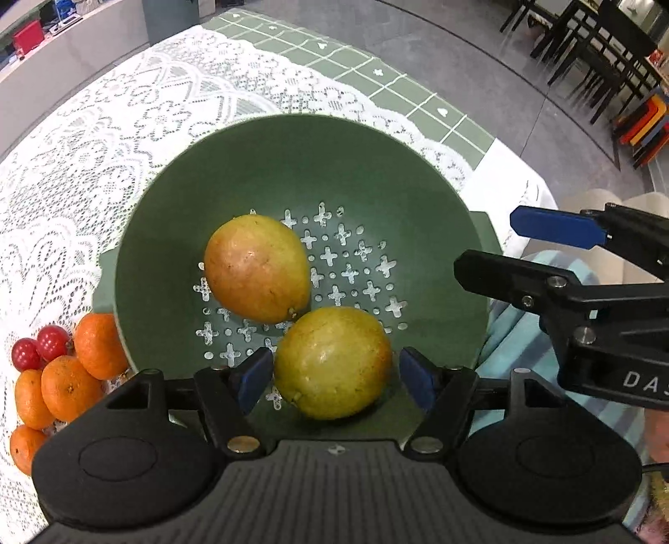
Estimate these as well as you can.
From the camera, how far is the spot at x=121, y=379?
[A] 17.4 cm
[B] 10.2 cm
[C] 5.9 cm
[A] 17.4 cm
From the camera, how far is the spot at x=173, y=120?
[A] 26.7 cm
[B] 9.9 cm
[C] 16.3 cm
[A] 26.7 cm
Is distance camera to the spot at x=383, y=304 smaller than 50 cm?
[A] No
[B] Yes
[B] Yes
Along the viewing direction, how far away is the spot at x=333, y=94?
[A] 94.4 cm
[B] 31.2 cm
[C] 17.9 cm
[D] 54.3 cm
[B] 31.2 cm
What is the depth value of the spot at x=90, y=144?
[A] 24.4 cm
[B] 11.9 cm
[A] 24.4 cm
what depth is the spot at x=333, y=53 at
[A] 51.9 cm
[B] 35.0 cm
[B] 35.0 cm
